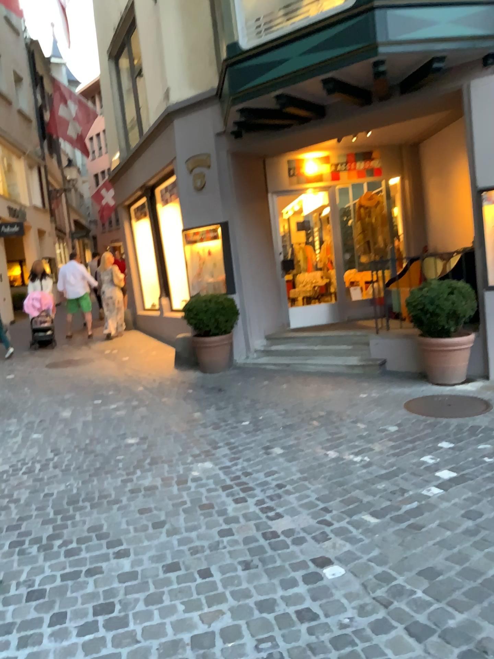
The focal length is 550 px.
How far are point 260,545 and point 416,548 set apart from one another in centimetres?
75

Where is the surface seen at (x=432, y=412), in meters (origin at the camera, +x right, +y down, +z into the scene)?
(1.60, 0.77, 4.71)

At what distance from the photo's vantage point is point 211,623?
216cm

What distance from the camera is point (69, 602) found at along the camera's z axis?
2350 mm

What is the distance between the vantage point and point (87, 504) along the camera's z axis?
335cm

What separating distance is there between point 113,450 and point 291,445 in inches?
56.0

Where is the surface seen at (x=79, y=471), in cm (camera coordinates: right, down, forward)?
(-120, 107, 396)

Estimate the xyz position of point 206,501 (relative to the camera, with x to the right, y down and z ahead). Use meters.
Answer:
(-0.24, 1.07, 3.27)

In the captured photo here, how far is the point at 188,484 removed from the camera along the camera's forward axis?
11.7 ft

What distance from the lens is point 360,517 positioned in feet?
9.53

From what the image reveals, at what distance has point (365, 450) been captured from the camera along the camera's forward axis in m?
3.91

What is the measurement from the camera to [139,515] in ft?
10.3

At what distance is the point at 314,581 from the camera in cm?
238

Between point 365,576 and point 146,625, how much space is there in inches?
37.0

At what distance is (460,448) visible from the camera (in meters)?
3.81
